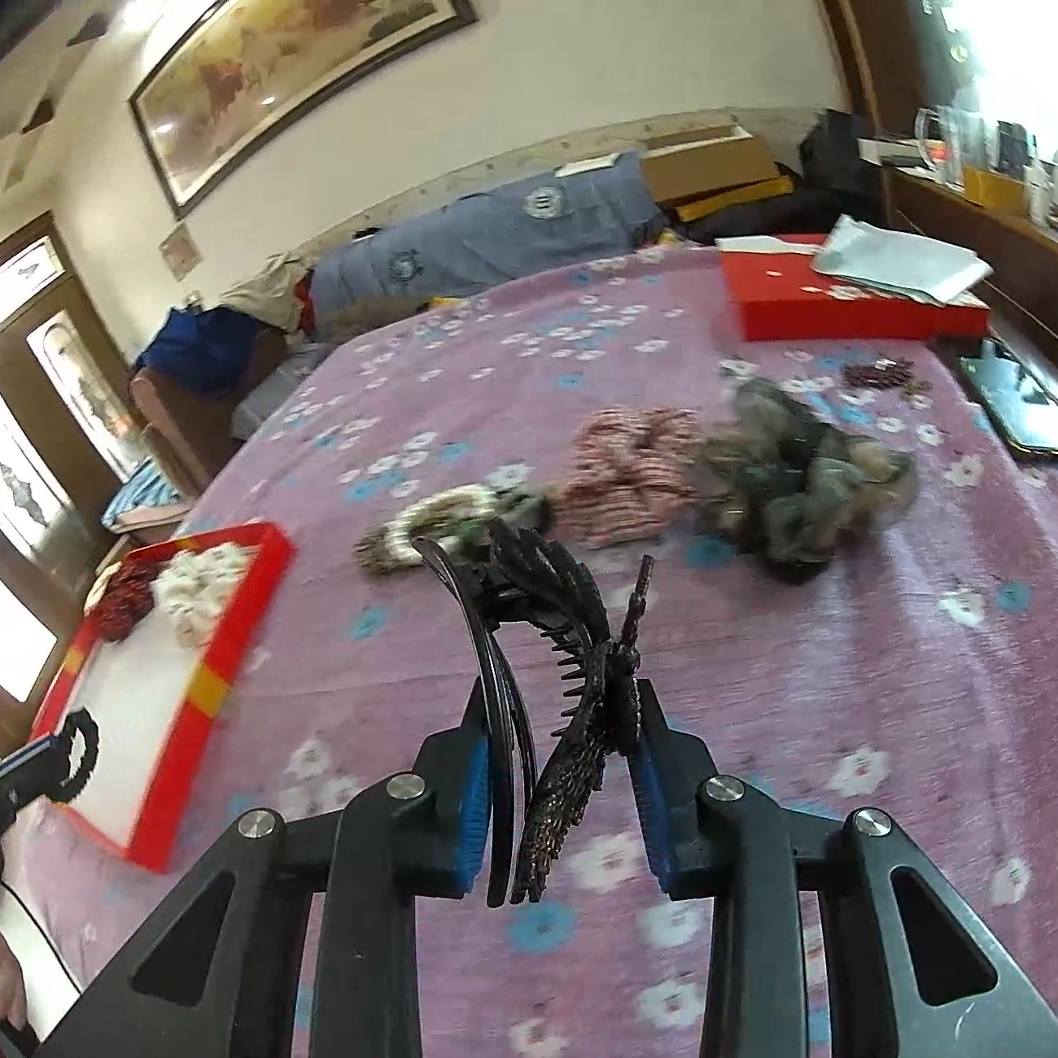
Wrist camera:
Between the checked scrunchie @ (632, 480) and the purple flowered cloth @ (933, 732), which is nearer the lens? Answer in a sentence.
Between the checked scrunchie @ (632, 480) and the purple flowered cloth @ (933, 732), the nearer to the camera turns out to be the purple flowered cloth.
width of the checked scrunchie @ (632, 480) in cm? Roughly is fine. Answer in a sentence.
A grasp on the checked scrunchie @ (632, 480) requires a jaw opening of about 6 cm.
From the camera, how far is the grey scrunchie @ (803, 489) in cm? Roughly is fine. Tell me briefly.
The grey scrunchie @ (803, 489) sits 19 cm from the camera.
